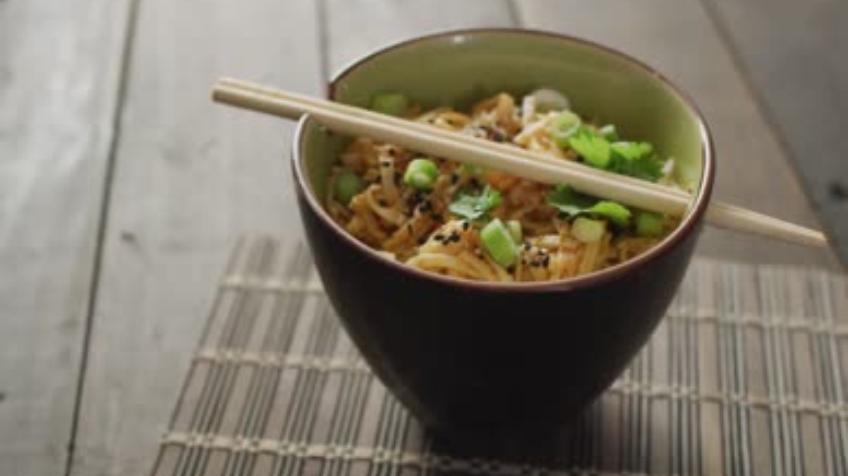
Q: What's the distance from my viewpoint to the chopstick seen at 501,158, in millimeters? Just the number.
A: 549
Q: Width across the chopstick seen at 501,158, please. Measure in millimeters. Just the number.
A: 7
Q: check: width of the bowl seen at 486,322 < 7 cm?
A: No.
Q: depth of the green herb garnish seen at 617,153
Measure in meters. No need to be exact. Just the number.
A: 0.56
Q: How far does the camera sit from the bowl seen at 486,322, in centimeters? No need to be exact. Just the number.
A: 51
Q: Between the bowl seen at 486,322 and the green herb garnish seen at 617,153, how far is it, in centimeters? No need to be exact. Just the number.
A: 9
